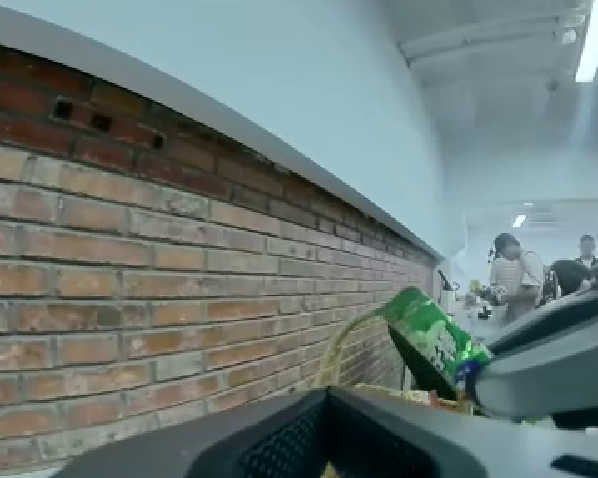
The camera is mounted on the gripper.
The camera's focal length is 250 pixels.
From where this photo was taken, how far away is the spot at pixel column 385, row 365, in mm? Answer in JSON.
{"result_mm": 1406}

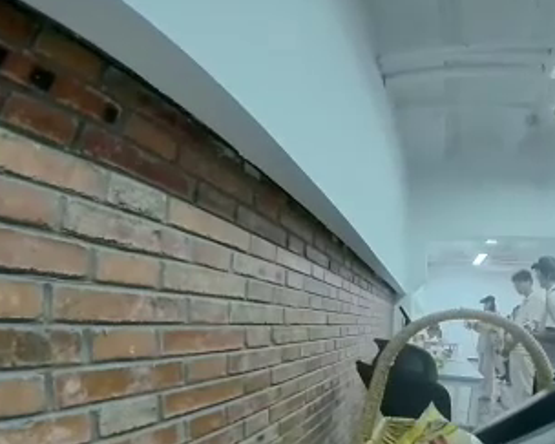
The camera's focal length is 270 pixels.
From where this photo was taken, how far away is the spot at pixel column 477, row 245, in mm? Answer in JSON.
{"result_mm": 3136}

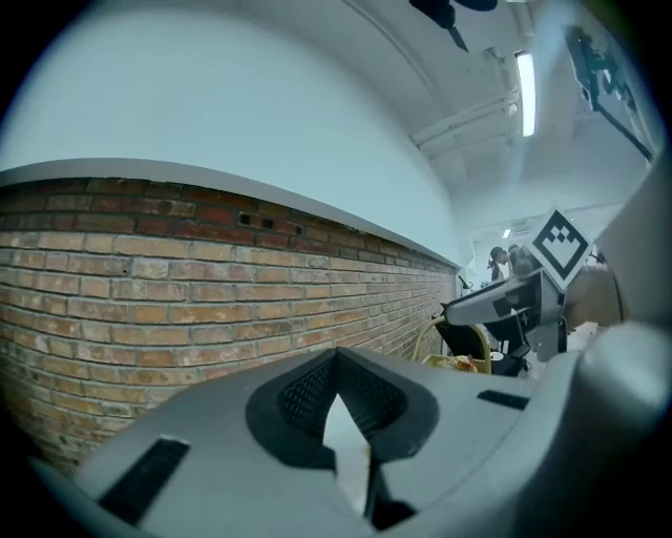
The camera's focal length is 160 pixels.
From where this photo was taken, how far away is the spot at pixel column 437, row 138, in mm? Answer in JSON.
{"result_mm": 1380}

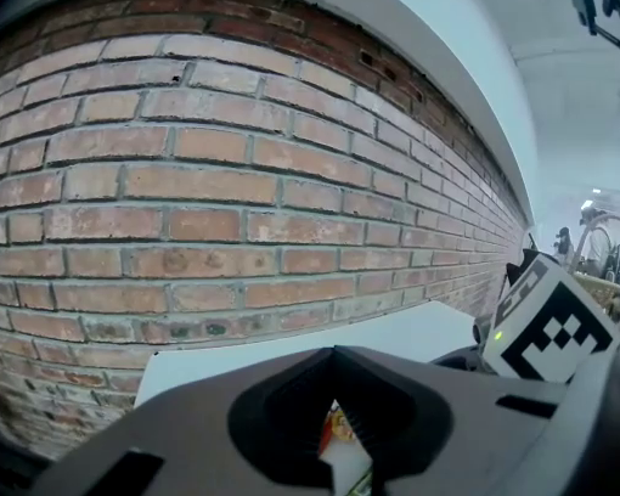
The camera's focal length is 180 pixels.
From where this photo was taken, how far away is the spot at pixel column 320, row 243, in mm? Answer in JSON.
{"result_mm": 343}

